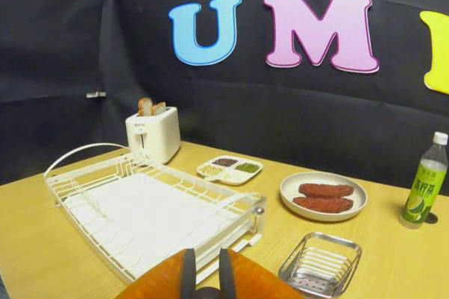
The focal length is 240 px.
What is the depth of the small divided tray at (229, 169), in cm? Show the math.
Physical size ≈ 15.9 cm
Edge pixels: (200, 165), (256, 175)
Size in pixels = √((256 - 200)² + (175 - 165)²) = 57 px
Depth = focal length · physical size / size in pixels = 240 · 15.9 / 57 = 66.9 cm
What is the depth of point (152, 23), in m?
0.89
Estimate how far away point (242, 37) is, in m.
0.71
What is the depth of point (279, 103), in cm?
72.3
